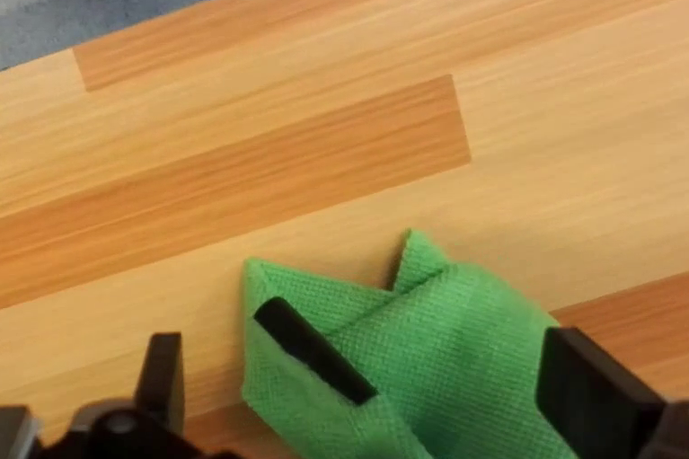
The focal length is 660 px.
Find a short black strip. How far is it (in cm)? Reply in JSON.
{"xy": [314, 351], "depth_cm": 20.8}
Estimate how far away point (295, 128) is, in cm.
22.4
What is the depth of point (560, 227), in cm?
22.8
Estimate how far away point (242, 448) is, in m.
0.248
